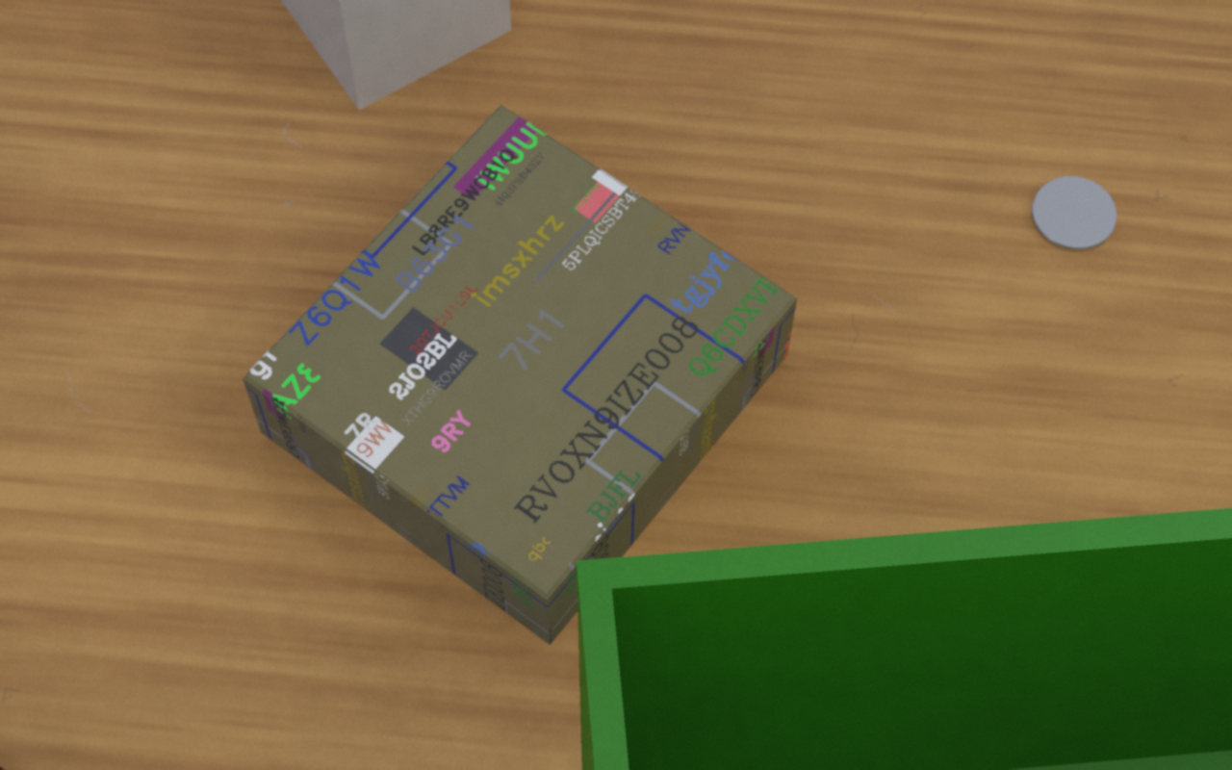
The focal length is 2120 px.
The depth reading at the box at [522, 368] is 42.7 cm.
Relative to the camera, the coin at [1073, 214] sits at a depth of 47.4 cm.
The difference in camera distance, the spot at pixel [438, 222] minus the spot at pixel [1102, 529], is 13.0 cm.
